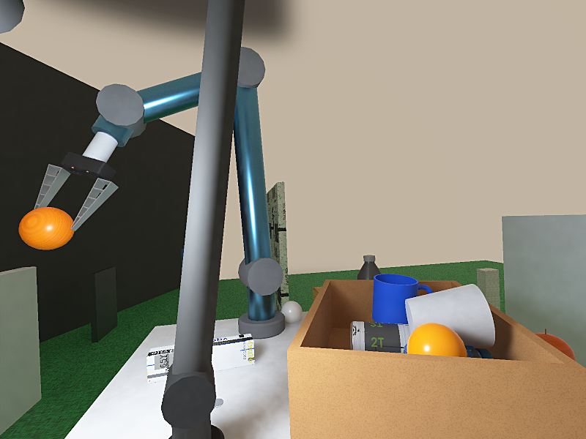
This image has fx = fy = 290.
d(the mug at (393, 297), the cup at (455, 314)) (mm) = 162
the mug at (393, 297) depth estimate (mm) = 555
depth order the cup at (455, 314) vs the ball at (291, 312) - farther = ball
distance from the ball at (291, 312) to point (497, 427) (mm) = 498
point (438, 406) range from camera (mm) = 308
